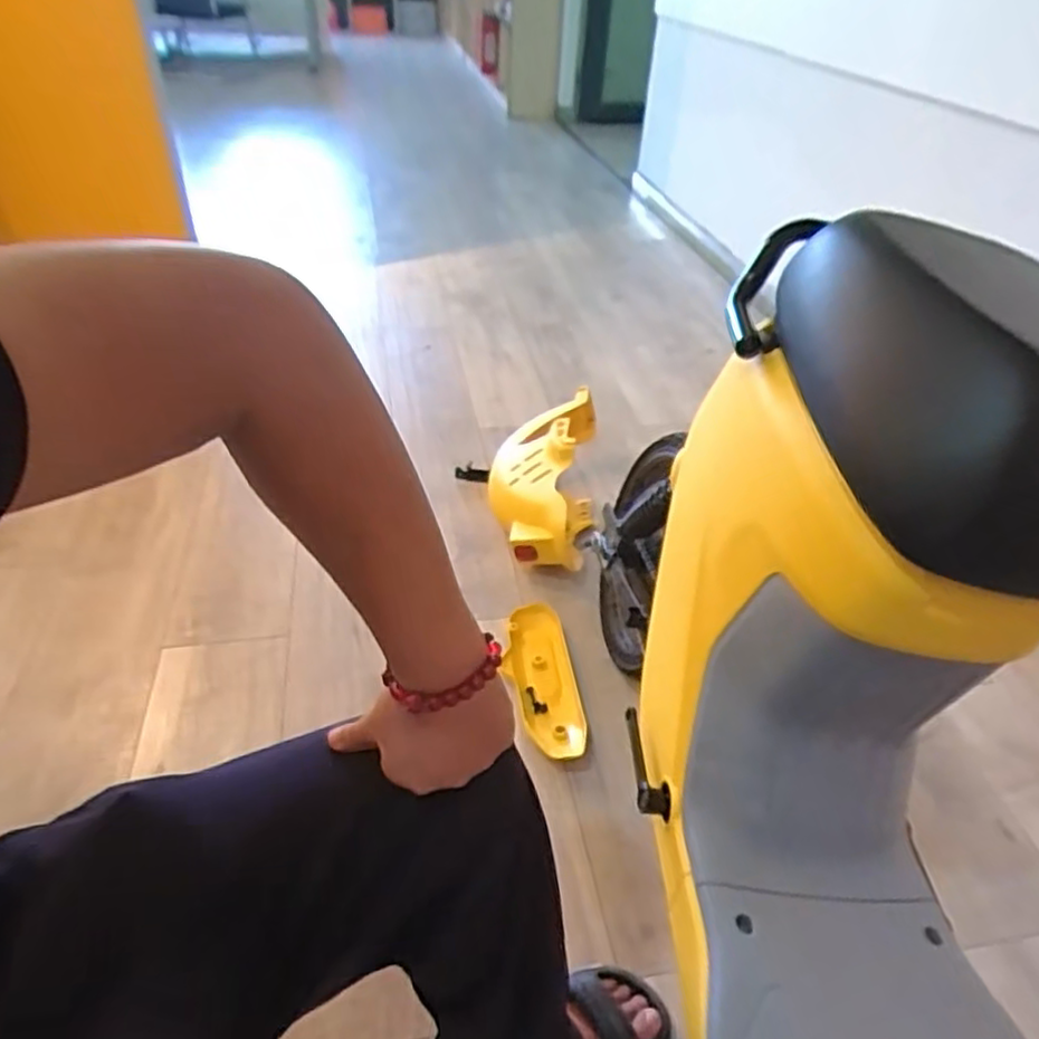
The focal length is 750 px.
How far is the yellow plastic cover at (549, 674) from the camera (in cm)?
117.5
